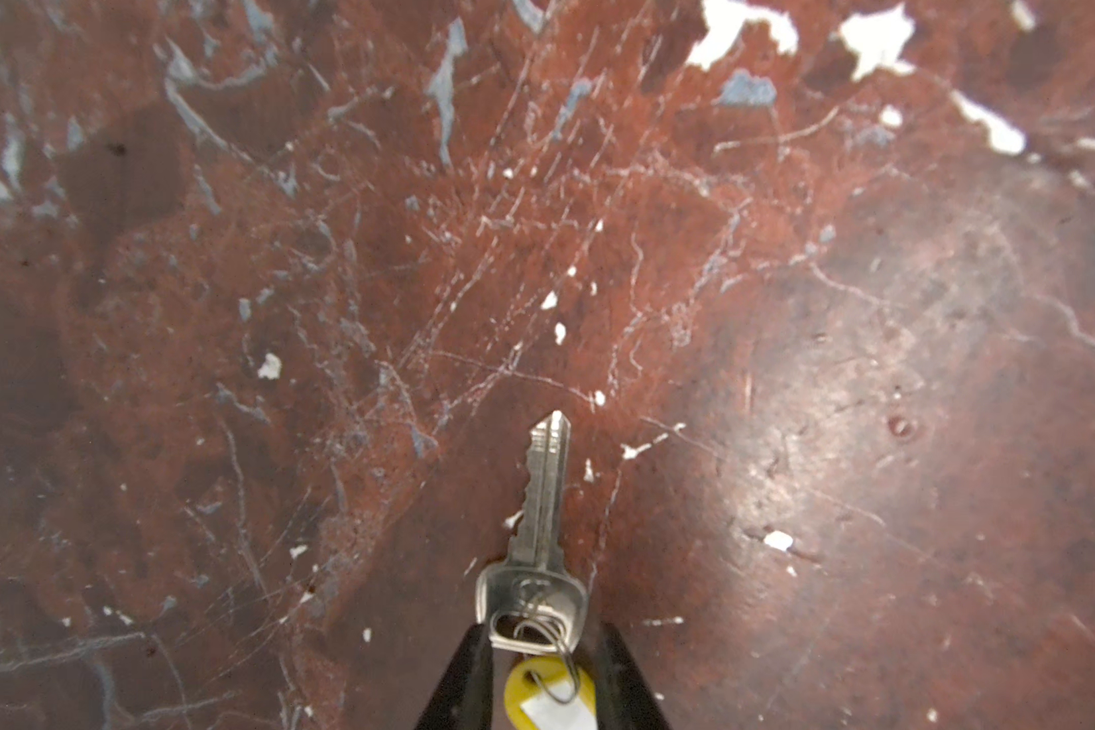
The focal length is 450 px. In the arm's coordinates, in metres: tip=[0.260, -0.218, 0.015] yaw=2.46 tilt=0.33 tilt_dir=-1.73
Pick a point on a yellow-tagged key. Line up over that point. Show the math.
Yellow-tagged key: pixel (555, 727)
Going straight down, the gripper lands at: (544, 630)
Gap right in the image ≈ 0.003 m
Gap up in the image ≈ -0.024 m
Image right, in the arm's axes = (cos(yaw), sin(yaw)) = (cos(2.46), sin(2.46)) = (-0.777, 0.630)
Image up, in the arm's axes = (-sin(yaw), cos(yaw)) = (-0.630, -0.777)
Move = gap right × image right + gap up × image up = 0.003 × (-0.777, 0.630) + (-0.024) × (-0.630, -0.777) = (0.013, 0.021) m
New position = tip + move = (0.260, -0.218) + (0.013, 0.021) = (0.273, -0.197) m
Distance to move = √(0.013² + 0.021²) = 0.025 m
Lined up already (within 0.02 m)? 0.025 ≥ 0.02, so no
